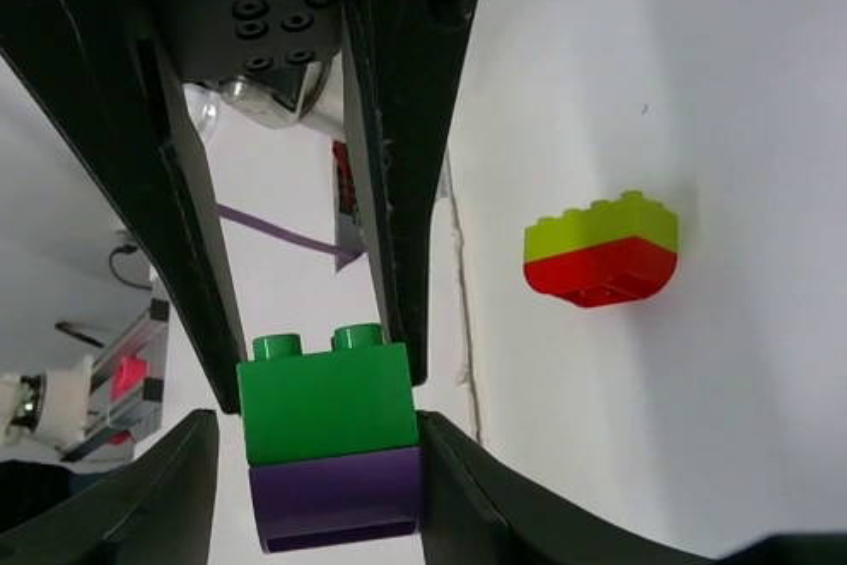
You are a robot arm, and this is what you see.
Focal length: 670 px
Prompt: In a mirror-image copy of this photo, is the red block seen at column 624, row 270 to the left or right of the purple lego seen at column 350, row 499?
[A] left [B] right
Response: A

Prompt: In a top-to-bottom list of what's in the photo, would the green lego seen at column 338, row 401 be placed ahead of the purple lego seen at column 350, row 499?
[A] no [B] yes
Response: B

Prompt: Using screen coordinates where y increases downward, is the dy needed to move a cursor from the green lego seen at column 338, row 401 to the purple lego seen at column 350, row 499 negative or positive?
[A] negative [B] positive
Response: B

Prompt: To switch this shot from landscape to portrait, suppose you rotate it a quarter turn to the right, clockwise. Would the red block seen at column 624, row 270 then sit below or above the purple lego seen at column 350, row 499?
[A] above [B] below
Response: B

Prompt: If the camera may only move in a straight line, which of the green lego seen at column 338, row 401 or the red block seen at column 624, row 270 is the shorter trip to bump?
[A] the red block [B] the green lego
Response: B

Prompt: If a depth image from this camera shows near things brighter, would the purple lego seen at column 350, row 499 appear darker than the red block seen at column 624, row 270?
[A] no [B] yes
Response: A

